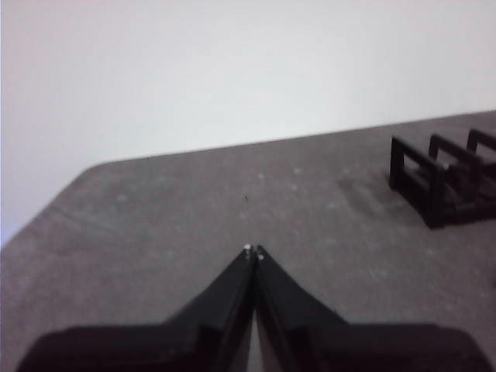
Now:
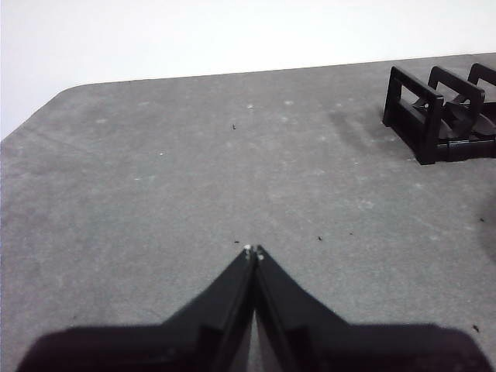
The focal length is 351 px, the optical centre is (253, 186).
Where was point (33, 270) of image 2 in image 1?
hidden
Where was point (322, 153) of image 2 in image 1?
[332, 220]
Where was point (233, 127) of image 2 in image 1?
[246, 198]
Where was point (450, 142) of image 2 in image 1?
[456, 206]
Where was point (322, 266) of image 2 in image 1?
hidden
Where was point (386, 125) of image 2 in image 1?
[393, 189]
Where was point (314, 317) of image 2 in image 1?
on the gripper
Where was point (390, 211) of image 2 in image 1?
[405, 280]
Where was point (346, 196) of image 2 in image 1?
[359, 265]
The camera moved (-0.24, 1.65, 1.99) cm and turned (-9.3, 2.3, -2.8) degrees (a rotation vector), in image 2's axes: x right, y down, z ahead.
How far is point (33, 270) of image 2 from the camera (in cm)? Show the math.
Same point in image 1: hidden, so can't triangulate
Depth ≈ 29.7 cm
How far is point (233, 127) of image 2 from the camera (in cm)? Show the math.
Same point in image 1: (246, 198)
Lens distortion: small
Without the rotation = (246, 198) rotated by (9.3, -2.3, 2.8) degrees = (233, 140)
Shift in y = 140 − 127 = 13 px
Pixels from centre = 140 − 186 = -46 px
Depth = (focal length × move down − pixels from centre × move ahead) / shift = (351 × 1.65 − (-46) × 1.99) / 13 = (579.15 − (-91.54)) / 13 = 670.69 / 13 = 51.6 cm
